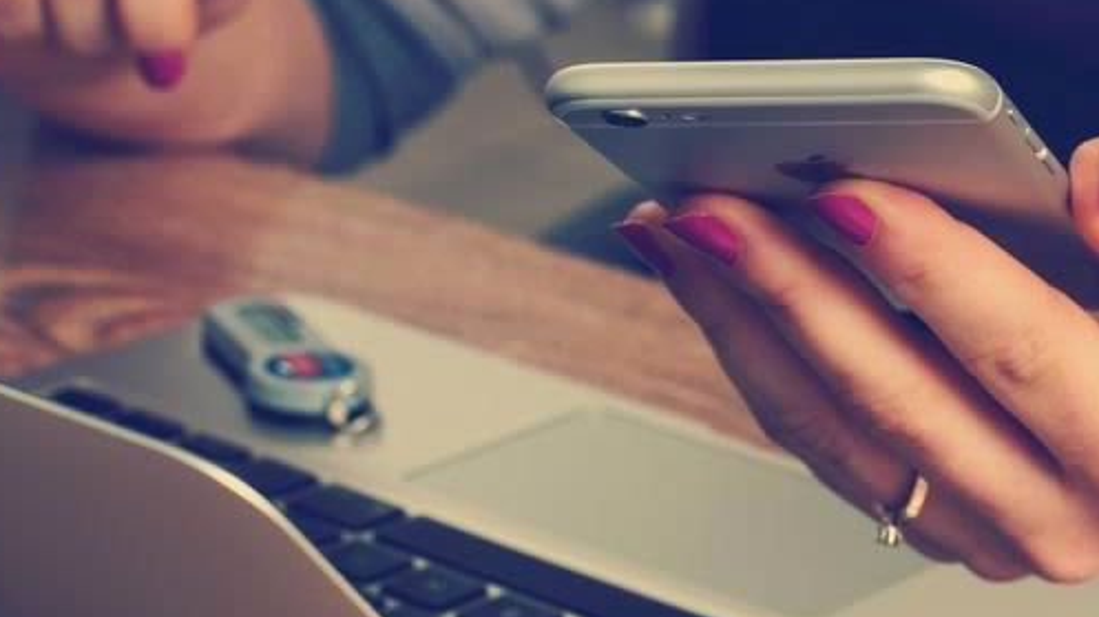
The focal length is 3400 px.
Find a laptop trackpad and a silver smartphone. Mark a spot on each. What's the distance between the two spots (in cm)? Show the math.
Laptop trackpad: pixel (679, 514), depth ≈ 62.1 cm
Silver smartphone: pixel (839, 140), depth ≈ 48.9 cm
Gap in the image plane ≈ 6.8 cm
Depth gap = 62.1 - 48.9 = 13.2 cm
Distance = sqrt(gap in the image plane^2 + depth gap^2) = sqrt(6.8^2 + 13.2^2) = 14.8 cm
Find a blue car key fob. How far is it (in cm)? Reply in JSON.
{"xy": [288, 365], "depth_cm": 65.0}
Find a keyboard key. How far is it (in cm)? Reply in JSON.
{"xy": [584, 593], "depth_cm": 57.5}
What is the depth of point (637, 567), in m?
0.594
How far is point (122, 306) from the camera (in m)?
0.723
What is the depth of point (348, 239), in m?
0.780
